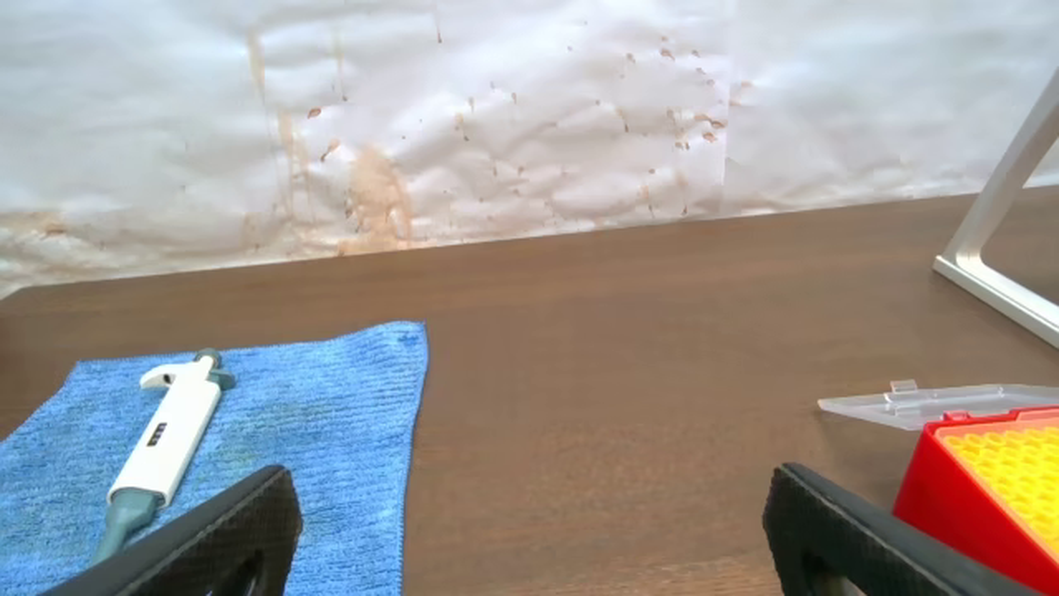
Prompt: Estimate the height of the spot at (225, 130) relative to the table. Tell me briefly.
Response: The spot at (225, 130) is 14.6 cm above the table.

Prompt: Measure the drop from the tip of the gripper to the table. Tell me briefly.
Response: To bring its tips level with the table, the hand must descend 16.9 cm.

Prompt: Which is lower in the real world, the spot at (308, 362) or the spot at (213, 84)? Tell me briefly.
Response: Of the spot at (308, 362) and the spot at (213, 84), the spot at (308, 362) is lower.

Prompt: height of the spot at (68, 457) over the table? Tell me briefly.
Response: The spot at (68, 457) is 0.0 cm above the table.

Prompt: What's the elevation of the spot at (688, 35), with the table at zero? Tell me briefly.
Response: Measured up from the table, the spot at (688, 35) is at 19.3 cm.

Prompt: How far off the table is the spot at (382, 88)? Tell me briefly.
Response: Relative to the table, the height of the spot at (382, 88) is 17.0 cm.

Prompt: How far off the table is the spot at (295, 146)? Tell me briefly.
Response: Measured up from the table, the spot at (295, 146) is at 12.2 cm.

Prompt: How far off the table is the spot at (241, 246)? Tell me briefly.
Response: Measured up from the table, the spot at (241, 246) is at 2.1 cm.

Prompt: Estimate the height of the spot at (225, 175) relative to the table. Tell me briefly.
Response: Relative to the table, the height of the spot at (225, 175) is 10.1 cm.

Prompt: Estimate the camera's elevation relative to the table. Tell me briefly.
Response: The lens's height over the table is 24.8 cm.

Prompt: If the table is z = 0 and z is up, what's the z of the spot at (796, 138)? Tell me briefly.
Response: Measured up from the table, the spot at (796, 138) is at 8.0 cm.

